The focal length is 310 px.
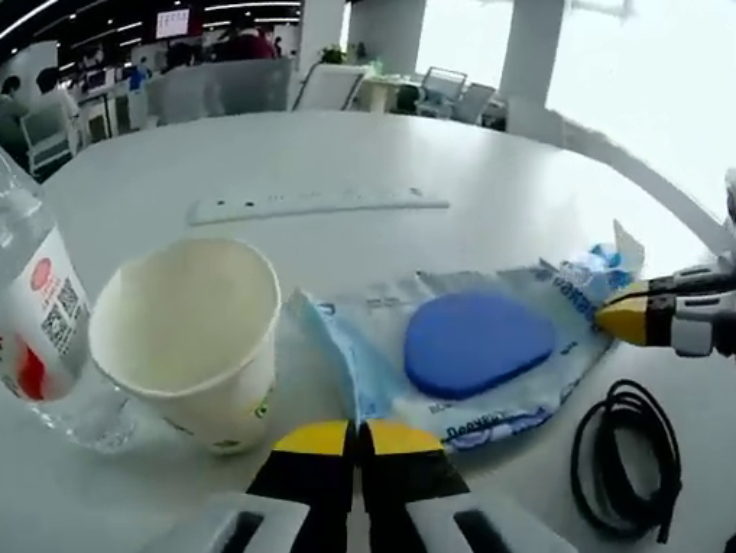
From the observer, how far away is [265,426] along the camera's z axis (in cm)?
13.4

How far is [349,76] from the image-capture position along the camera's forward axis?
2.885 ft

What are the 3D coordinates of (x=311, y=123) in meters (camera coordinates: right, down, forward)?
(-0.112, -0.297, 0.539)

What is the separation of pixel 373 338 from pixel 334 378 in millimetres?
33

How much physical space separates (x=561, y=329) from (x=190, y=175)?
1.498 feet

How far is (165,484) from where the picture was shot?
10.5 cm

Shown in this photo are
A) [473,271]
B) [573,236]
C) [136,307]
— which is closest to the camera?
[136,307]

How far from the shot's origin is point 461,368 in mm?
160

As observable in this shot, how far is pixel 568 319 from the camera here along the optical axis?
19.4cm

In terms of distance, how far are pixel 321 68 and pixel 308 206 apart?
0.744 meters

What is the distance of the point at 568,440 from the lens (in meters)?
0.133

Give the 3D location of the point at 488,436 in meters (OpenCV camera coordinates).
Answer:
(0.060, 0.081, 0.131)

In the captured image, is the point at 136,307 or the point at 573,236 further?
the point at 573,236

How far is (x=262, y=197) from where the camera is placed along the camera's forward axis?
307 mm

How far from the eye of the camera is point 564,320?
19.4 centimetres

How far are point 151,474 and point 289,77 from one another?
0.954 metres

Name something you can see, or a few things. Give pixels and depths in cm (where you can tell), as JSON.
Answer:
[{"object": "water bottle", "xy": [3, 300]}, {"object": "white power strip", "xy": [314, 204], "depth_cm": 29.8}, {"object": "round white table", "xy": [545, 184], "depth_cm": 39.9}, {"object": "coiled black cable", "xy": [628, 459]}, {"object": "paper cup", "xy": [191, 338]}, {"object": "flat silver-and-blue pouch", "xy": [473, 343], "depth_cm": 17.3}]

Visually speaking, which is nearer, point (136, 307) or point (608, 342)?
point (136, 307)
